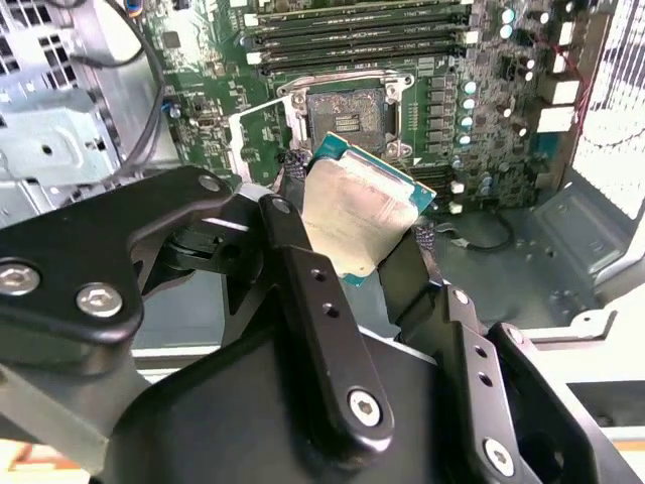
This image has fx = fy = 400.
which of the point at (458,393) and the chip located at (354,207) does the camera see from farther away
=> The chip located at (354,207)
I need the actual distance from the chip located at (354,207) to the point at (458,393), not the on-screen one. No need to be exact.
=> Approximately 8 centimetres
Tell me if the point at (401,212) is nearer to the camera than 10 centimetres. True or false?
=> False
How much farther off is the point at (201,280) than the point at (250,272)? No need to be exact.
=> Approximately 21 centimetres
Guess how far the point at (562,206) is from the lens. No need to be exact.
=> Approximately 28 centimetres
Need the closer of the point at (425,320) and the point at (335,93) to the camera.
=> The point at (425,320)
For the log: distance between the point at (250,272) and the point at (335,93)? No need to be exact.
=> Approximately 23 centimetres
What's the as-the-crow-flies distance from the point at (401,212) to the point at (562,206)? No need to be exact.
=> Approximately 20 centimetres
